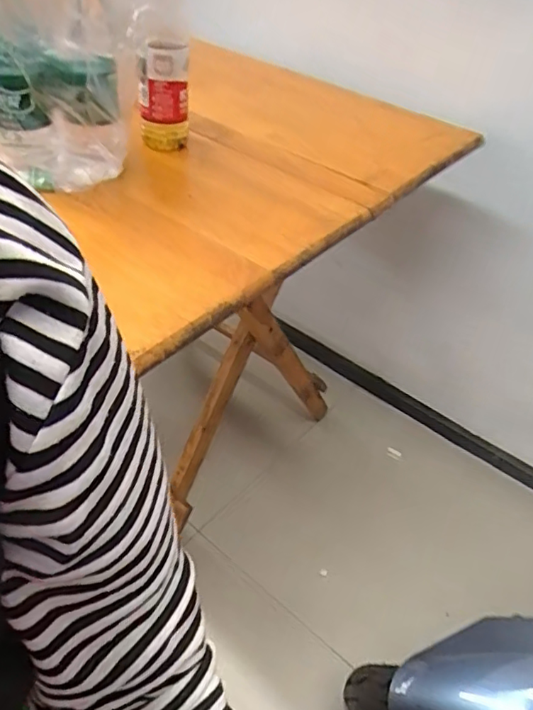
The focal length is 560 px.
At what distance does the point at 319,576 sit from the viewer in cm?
107.3

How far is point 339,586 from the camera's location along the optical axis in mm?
1058

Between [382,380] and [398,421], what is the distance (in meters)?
0.112

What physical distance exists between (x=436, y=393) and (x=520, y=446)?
0.219 meters

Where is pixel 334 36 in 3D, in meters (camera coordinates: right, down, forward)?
(0.089, -0.417, 0.728)

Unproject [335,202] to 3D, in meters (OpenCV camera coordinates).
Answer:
(0.082, -0.182, 0.663)

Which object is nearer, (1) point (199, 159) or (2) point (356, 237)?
(1) point (199, 159)

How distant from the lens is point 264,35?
0.949 metres

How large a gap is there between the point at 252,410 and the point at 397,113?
724mm

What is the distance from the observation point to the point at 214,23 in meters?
1.083

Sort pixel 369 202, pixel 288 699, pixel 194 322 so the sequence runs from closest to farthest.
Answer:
pixel 194 322 < pixel 369 202 < pixel 288 699

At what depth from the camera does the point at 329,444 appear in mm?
1309

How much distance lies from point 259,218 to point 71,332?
1.559ft

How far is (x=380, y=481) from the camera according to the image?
125.7cm

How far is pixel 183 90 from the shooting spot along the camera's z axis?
0.671 m

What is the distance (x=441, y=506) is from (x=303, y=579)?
1.163 ft

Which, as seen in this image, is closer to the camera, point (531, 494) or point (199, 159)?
point (199, 159)

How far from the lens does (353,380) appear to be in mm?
1442

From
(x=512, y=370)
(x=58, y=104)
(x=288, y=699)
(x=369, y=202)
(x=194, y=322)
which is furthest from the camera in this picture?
(x=512, y=370)

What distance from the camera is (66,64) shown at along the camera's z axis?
54.1 cm

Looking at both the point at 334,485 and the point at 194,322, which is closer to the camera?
the point at 194,322

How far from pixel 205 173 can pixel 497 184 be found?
0.471 m

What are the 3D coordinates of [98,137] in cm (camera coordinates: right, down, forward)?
(-18.7, -24.2, 62.0)
